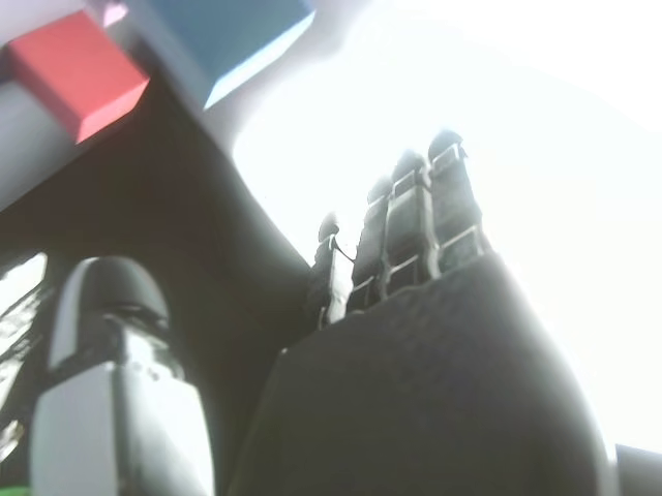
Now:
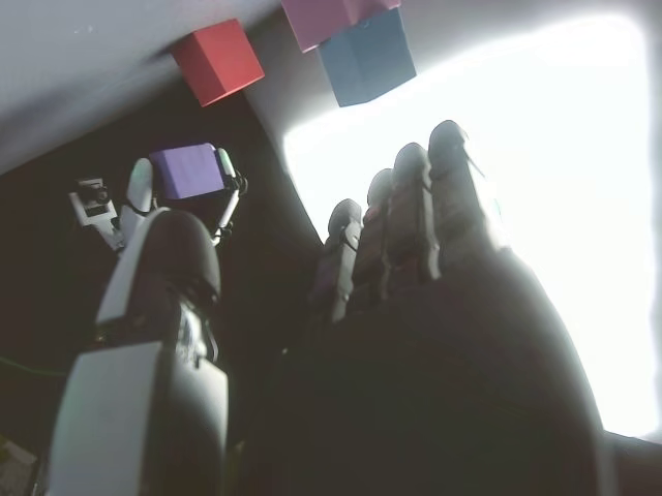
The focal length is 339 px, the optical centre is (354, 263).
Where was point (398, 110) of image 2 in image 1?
[351, 91]
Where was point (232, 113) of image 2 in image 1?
[175, 137]
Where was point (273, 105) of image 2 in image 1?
[211, 119]
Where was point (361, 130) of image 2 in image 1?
[314, 128]
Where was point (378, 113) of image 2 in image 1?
[327, 101]
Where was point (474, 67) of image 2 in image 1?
[438, 4]
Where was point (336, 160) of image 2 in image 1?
[297, 171]
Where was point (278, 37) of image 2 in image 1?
hidden
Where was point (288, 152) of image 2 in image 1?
[242, 171]
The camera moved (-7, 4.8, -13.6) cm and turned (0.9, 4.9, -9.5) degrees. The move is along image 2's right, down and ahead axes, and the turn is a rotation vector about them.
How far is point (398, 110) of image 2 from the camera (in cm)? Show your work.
In image 1: (351, 91)
Lens distortion: small
Without the rotation = (351, 91) rotated by (-0.9, -4.9, 9.5) degrees = (350, 97)
Parallax in x = 350 - 398 = -48 px
Pixels from centre = 350 - 354 = -4 px
Depth = (focal length × move right - pixels from centre × move ahead) / parallax = (339 × (-7) - (-4) × (-13.6)) / (-48) = (-2373 - 54.4) / (-48) = -2427.4 / (-48) = 50.6 cm
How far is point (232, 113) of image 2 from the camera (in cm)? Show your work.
In image 1: (175, 137)
Lens distortion: small
Without the rotation = (175, 137) rotated by (-0.9, -4.9, 9.5) degrees = (162, 106)
Parallax in x = 162 - 232 = -70 px
Pixels from centre = 162 - 354 = -192 px
Depth = (focal length × move right - pixels from centre × move ahead) / parallax = (339 × (-7) - (-192) × (-13.6)) / (-70) = (-2373 - 2611.2) / (-70) = -4984.2 / (-70) = 71.2 cm
